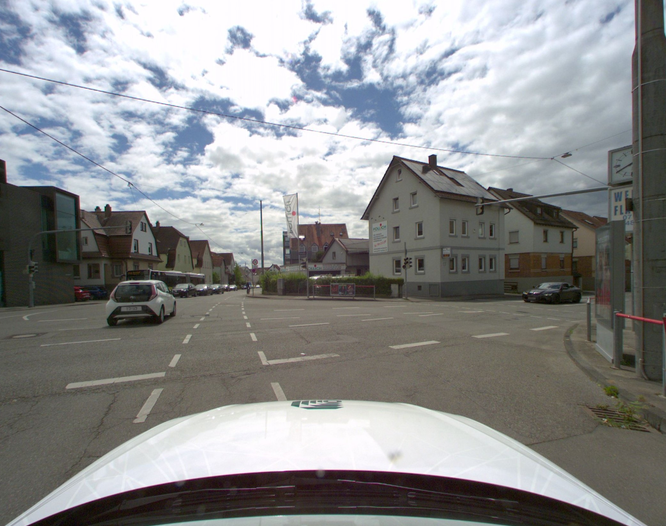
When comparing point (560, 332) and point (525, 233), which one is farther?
point (525, 233)

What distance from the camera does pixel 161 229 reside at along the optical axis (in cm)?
5192

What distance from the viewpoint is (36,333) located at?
24.7ft

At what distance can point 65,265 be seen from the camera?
25.9 metres

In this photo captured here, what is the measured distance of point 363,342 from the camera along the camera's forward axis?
7.46 m

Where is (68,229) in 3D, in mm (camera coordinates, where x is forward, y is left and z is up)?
(21071, 18939, 2375)

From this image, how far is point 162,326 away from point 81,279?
33291 mm

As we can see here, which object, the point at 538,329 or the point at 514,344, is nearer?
the point at 514,344

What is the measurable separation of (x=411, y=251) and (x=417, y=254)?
2.84 ft

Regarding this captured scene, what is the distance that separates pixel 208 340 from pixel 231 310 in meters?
7.18

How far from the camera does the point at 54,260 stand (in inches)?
953

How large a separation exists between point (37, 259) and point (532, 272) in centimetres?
4591

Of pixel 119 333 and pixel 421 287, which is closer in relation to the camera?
pixel 119 333

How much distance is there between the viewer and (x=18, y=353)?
5.53 metres

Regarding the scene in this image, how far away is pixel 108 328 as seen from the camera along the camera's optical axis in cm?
833

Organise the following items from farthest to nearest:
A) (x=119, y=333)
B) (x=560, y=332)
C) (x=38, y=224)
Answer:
1. (x=38, y=224)
2. (x=560, y=332)
3. (x=119, y=333)

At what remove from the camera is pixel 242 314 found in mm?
11930

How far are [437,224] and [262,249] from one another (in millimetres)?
20153

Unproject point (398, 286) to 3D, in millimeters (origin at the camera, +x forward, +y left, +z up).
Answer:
(24799, -5077, -1856)

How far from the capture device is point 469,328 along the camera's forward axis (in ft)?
32.7

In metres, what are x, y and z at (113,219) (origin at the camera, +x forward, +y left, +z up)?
(37.03, 27.35, 5.28)

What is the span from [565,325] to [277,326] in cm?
1013

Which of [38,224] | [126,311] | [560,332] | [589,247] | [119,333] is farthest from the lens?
[589,247]
